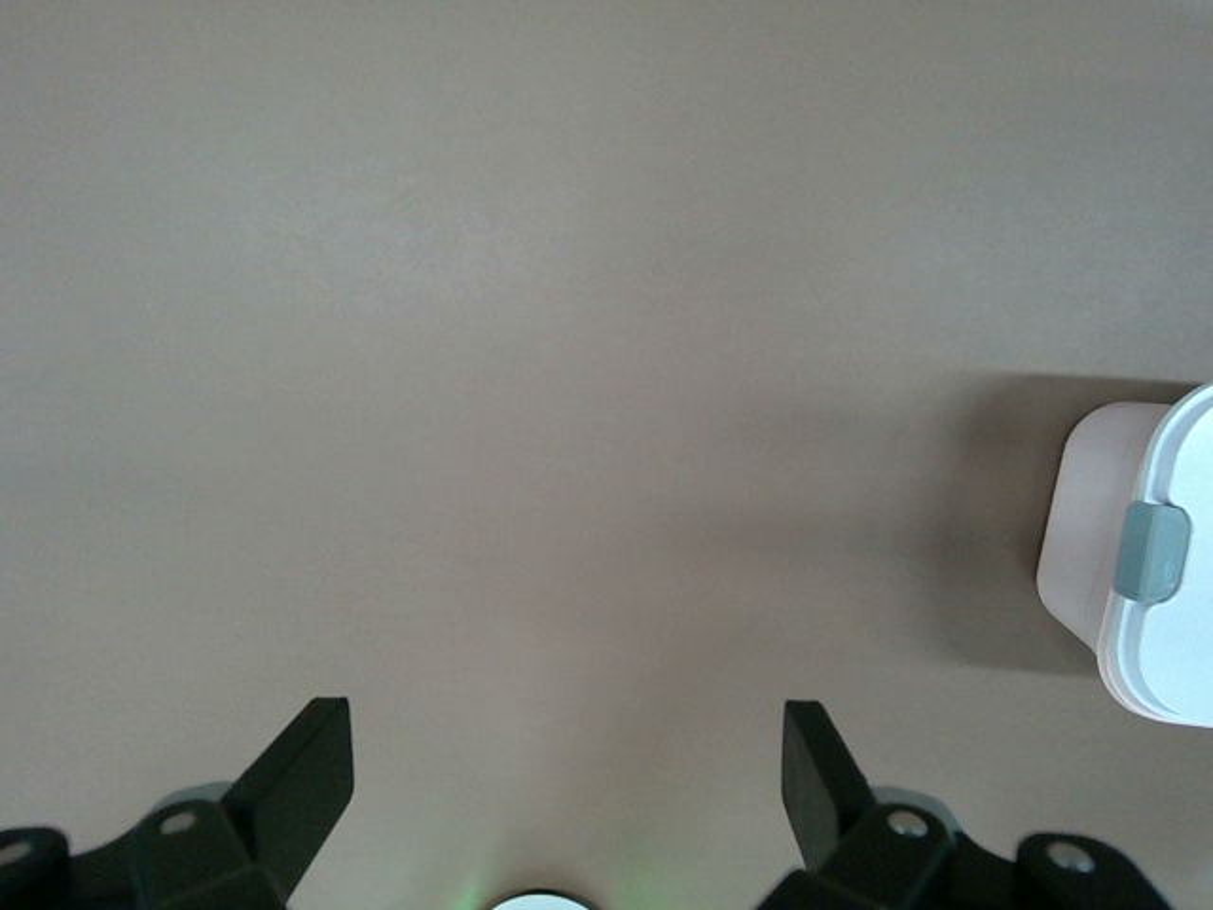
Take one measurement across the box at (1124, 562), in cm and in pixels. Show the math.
True span ≈ 22.2 cm
Edge pixels: (1124, 404), (1124, 706)
Apparent span = 706 − 404 = 302 px
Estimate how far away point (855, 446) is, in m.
0.621
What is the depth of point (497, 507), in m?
0.634
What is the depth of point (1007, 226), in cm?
58.4
